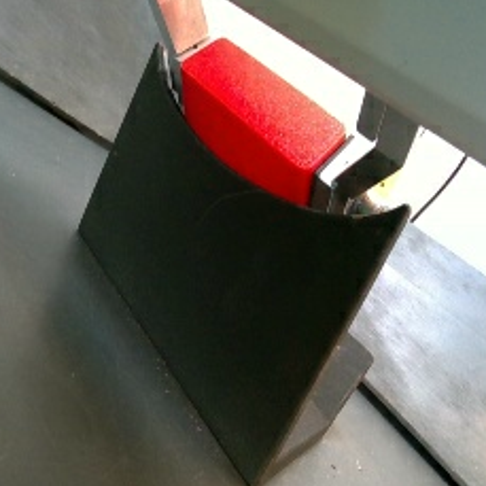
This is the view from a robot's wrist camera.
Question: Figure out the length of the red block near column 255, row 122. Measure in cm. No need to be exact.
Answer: I'd guess 6 centimetres.

